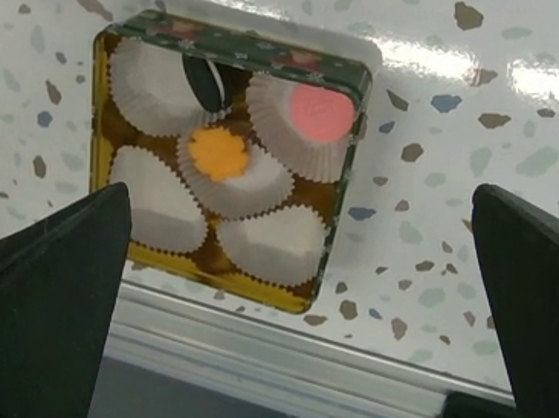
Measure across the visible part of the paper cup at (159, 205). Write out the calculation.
Real size ≈ 8.4 cm
Endpoints: (135, 147), (178, 252)
Apparent size = sqrt((178 - 135)^2 + (252 - 147)^2) = 113 px
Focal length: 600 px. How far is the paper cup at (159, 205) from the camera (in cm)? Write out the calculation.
Depth = focal length * real size / apparent size = 600 * 8.4 / 113 = 44.6 cm
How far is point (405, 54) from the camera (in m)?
0.380
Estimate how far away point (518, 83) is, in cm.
37.0
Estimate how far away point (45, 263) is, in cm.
10.0
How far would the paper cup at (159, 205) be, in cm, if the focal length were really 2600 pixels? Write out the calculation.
Depth = focal length * real size / apparent size = 2600 * 8.4 / 113 = 193.3 cm
